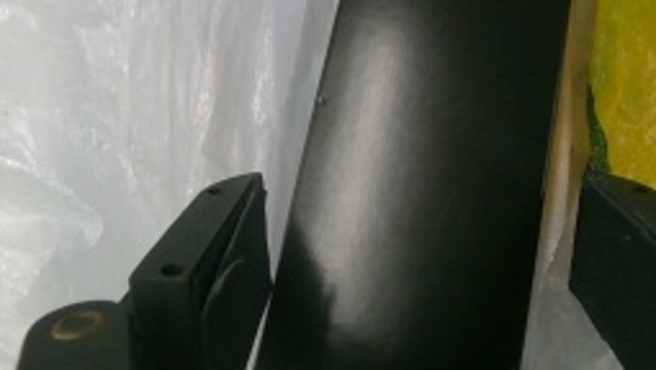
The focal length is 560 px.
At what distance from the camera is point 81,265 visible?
0.175 meters

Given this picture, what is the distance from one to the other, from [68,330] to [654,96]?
0.116m

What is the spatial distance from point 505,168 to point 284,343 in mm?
55

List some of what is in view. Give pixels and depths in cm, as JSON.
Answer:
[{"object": "black box", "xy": [441, 127], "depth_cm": 11.3}]

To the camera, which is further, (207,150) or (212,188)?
(207,150)

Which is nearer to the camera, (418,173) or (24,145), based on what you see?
(418,173)

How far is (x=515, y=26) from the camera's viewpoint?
0.377 feet

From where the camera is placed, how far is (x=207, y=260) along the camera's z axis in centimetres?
7.7

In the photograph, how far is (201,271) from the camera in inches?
2.96

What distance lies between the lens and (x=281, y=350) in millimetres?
88

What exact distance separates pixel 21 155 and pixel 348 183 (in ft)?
0.415

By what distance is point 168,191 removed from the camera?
0.172m

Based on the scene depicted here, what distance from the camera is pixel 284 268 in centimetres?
9.2

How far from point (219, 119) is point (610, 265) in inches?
4.71

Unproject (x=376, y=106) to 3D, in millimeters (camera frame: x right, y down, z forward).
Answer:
(10, -16, 116)

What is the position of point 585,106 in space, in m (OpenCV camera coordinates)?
(0.055, -0.017, 0.115)

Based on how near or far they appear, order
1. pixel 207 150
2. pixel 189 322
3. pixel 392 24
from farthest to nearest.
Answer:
1. pixel 207 150
2. pixel 392 24
3. pixel 189 322

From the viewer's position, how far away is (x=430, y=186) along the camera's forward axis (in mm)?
110
